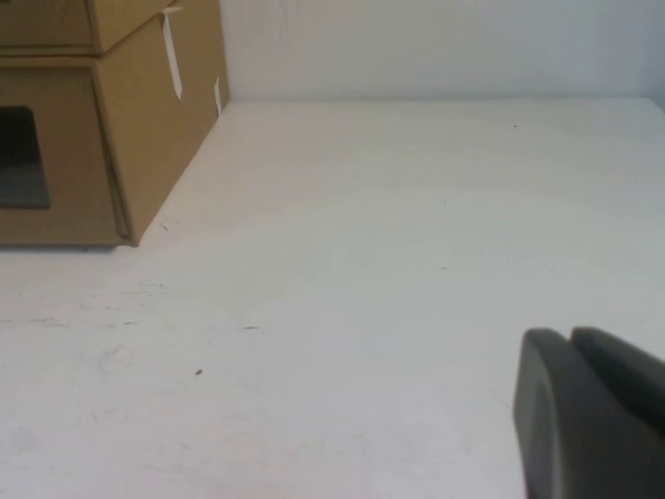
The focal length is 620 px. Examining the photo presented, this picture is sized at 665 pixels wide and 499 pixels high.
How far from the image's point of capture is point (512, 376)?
14.15 inches

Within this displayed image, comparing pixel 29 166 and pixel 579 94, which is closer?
pixel 29 166

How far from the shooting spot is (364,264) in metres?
0.466

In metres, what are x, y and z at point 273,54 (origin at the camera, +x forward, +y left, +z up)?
(0.771, 0.060, 0.256)

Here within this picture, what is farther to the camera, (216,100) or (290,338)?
(216,100)

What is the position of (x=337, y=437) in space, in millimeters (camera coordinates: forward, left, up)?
(324, -7, -90)

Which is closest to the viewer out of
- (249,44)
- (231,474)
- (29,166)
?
(231,474)

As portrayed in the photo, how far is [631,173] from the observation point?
1.961ft

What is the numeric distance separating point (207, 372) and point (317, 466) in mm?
95

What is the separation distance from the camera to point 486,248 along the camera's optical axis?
48.2 centimetres

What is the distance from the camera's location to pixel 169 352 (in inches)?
15.12

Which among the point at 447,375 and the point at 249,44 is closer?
the point at 447,375

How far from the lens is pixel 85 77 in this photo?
0.424 meters

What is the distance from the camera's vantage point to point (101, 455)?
317 mm

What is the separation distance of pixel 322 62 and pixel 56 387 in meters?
0.544

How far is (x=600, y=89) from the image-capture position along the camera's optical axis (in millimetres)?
783

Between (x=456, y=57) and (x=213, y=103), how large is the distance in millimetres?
299

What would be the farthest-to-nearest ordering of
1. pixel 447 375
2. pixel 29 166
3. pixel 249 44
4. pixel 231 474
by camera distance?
pixel 249 44 > pixel 29 166 > pixel 447 375 > pixel 231 474

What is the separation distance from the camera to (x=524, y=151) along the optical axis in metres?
0.650

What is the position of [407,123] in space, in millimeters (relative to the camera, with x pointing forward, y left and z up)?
(732, -99, 164)

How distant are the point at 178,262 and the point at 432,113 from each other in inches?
16.23

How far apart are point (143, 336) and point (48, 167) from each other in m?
0.156

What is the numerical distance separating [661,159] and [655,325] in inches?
11.58
